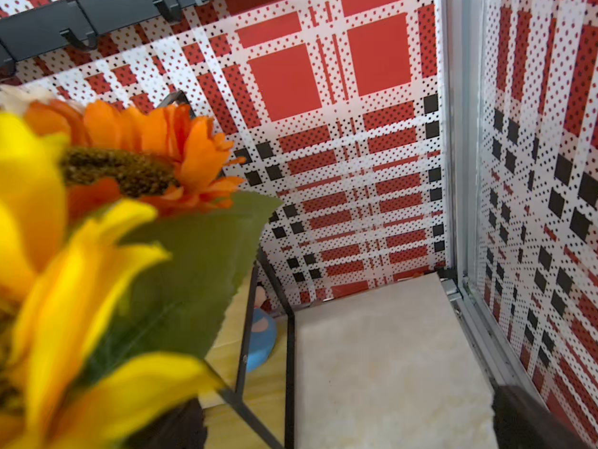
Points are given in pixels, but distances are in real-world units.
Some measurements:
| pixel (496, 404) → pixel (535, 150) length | 27.9 centimeters |
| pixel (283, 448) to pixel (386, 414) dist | 13.3 centimeters |
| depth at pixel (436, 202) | 48.5 centimeters |
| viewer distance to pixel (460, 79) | 34.8 centimeters |
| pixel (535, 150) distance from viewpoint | 27.9 centimeters |
